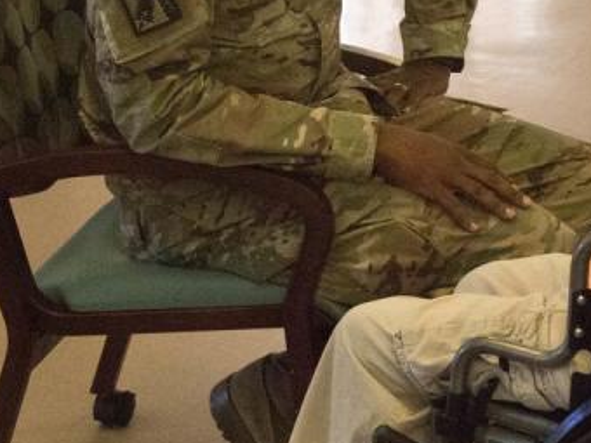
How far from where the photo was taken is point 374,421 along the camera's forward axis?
213cm

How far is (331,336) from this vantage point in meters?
2.23

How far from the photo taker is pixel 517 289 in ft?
7.46

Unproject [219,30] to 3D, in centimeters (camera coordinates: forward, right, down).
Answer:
(246, -9, -24)

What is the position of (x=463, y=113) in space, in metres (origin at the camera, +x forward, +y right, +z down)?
(2.71, 0.23, -0.15)

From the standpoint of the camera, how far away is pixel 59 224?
386 cm

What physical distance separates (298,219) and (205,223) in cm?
12

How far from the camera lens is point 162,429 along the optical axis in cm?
306

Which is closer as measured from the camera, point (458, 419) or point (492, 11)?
point (458, 419)

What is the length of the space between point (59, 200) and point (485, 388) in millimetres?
2028

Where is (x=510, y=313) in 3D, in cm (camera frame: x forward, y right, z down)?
(212, 23, 10)

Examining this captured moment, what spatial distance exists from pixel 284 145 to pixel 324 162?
0.06 m

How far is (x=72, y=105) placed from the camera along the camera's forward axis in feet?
8.46

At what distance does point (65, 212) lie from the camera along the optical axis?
12.8ft

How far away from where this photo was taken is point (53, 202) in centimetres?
396

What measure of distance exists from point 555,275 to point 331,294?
0.29 m

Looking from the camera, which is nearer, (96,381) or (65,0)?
(65,0)

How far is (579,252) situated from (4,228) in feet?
2.71

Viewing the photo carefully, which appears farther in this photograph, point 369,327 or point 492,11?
point 492,11

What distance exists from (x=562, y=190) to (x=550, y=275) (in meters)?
0.36

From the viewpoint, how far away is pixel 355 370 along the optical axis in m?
2.14

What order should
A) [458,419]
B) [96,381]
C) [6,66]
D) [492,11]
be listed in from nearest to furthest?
[458,419] < [6,66] < [96,381] < [492,11]

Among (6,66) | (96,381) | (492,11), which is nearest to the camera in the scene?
(6,66)
